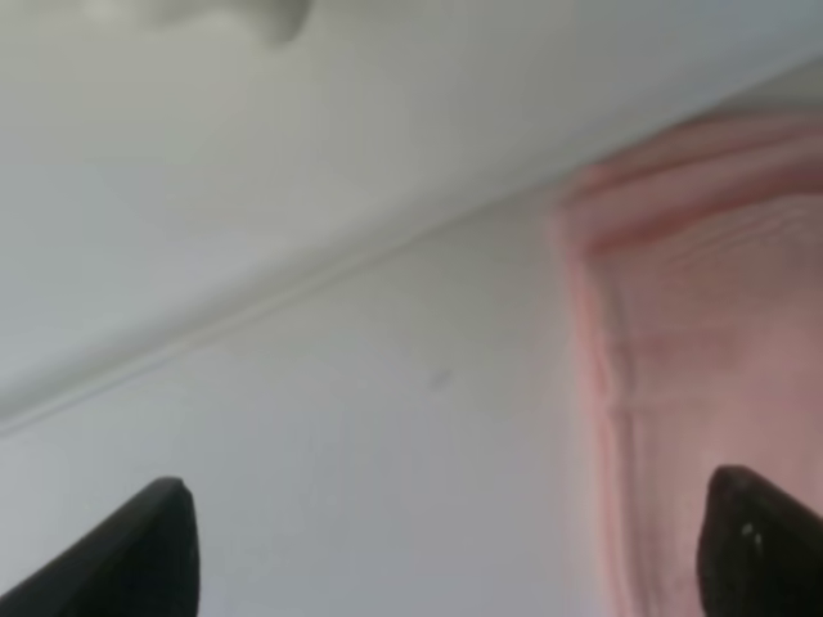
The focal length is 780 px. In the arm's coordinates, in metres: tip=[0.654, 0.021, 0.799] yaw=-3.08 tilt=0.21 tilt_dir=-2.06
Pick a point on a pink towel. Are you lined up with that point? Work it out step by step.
Pink towel: at (701, 334)
Going straight down, the gripper lands at: (400, 378)
Offset right in the picture ≈ 0.073 m
Offset up in the picture ≈ 0.010 m
Picture right, in the arm's axes = (cos(yaw), sin(yaw)) = (cos(-3.08), sin(-3.08)) = (-0.998, -0.062)
Picture up, in the arm's axes = (-sin(yaw), cos(yaw)) = (0.062, -0.998)
Move = offset right · picture right + offset up · picture up = 0.073 · (-0.998, -0.062) + 0.010 · (0.062, -0.998) = (-0.072, -0.015) m
Goal = tip + move = (0.654, 0.021) + (-0.072, -0.015) = (0.582, 0.006) m
Length of the move = √((-0.072)² + (-0.015)²) = 0.074 m
Lined up (within 0.02 m)? 0.074 ≥ 0.02, so no
